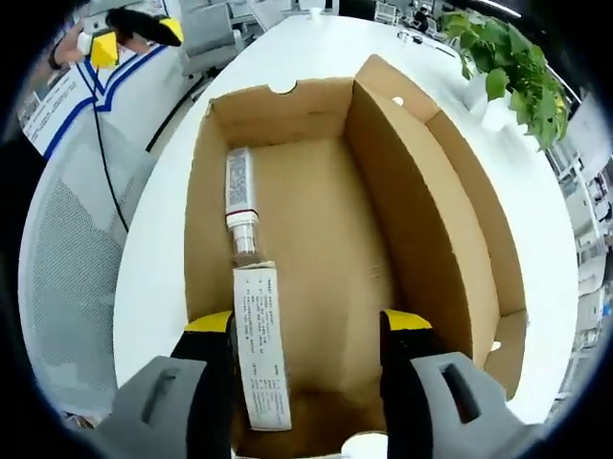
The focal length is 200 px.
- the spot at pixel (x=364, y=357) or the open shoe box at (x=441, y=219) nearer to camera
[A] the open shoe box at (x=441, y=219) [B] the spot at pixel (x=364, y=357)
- [A]
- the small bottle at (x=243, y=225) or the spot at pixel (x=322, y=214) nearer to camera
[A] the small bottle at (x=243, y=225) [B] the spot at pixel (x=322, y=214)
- [A]
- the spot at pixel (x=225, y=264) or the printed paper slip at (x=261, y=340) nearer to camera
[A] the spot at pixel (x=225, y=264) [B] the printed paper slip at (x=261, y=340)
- [B]
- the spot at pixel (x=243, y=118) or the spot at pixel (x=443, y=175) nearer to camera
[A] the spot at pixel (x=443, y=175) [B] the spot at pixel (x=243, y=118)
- [A]
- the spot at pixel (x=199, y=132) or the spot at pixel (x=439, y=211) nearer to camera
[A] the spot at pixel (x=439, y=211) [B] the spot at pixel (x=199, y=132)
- [A]
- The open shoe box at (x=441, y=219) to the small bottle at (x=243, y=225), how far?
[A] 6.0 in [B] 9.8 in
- [A]
